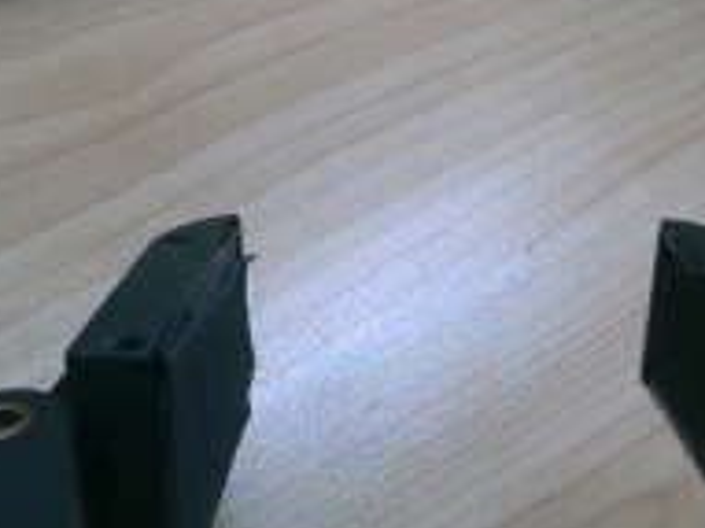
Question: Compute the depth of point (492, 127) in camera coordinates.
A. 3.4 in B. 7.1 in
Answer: B.

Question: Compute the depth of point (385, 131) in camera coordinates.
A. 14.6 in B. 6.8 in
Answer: B.

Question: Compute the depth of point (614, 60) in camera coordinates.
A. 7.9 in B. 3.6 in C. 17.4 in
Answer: A.

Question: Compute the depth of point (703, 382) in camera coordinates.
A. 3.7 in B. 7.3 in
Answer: A.

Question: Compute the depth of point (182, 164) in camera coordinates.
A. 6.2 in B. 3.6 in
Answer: A.

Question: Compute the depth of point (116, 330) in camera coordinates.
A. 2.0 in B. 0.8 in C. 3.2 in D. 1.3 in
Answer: C.

